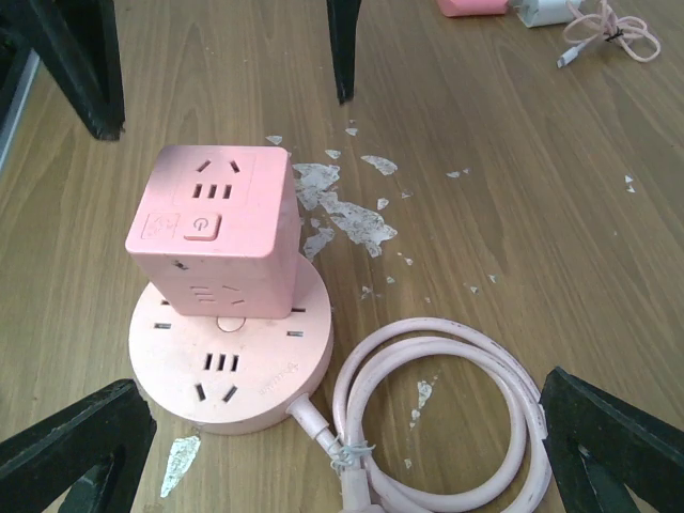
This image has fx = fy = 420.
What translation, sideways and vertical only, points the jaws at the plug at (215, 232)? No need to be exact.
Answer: 2 in left, 0 in up
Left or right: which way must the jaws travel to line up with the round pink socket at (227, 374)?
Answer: Left
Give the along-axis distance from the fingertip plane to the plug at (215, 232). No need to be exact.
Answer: 3 in
